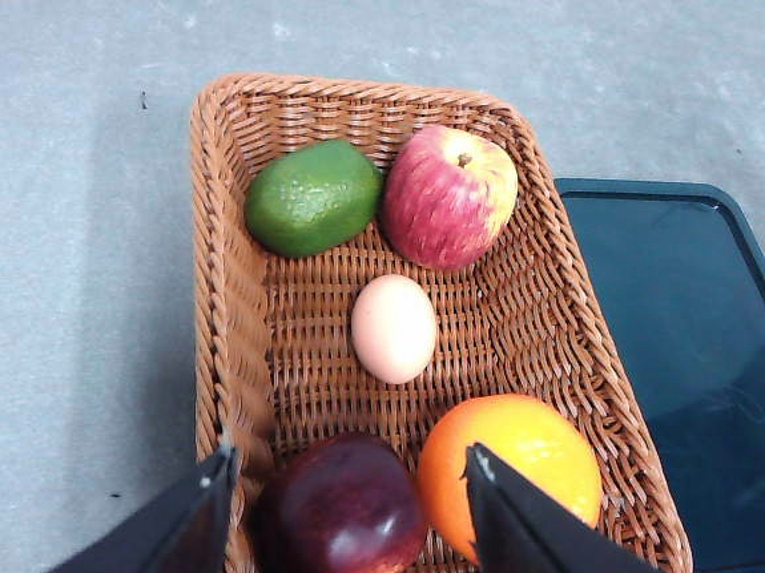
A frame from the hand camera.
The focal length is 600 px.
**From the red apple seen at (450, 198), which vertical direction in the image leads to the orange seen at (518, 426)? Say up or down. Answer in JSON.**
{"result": "down"}

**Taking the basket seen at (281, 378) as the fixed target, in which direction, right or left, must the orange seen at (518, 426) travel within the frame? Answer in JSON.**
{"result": "left"}

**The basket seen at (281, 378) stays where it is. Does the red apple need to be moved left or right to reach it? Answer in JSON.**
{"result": "left"}

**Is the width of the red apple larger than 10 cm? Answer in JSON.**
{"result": false}

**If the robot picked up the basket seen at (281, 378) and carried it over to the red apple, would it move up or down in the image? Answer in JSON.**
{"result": "up"}

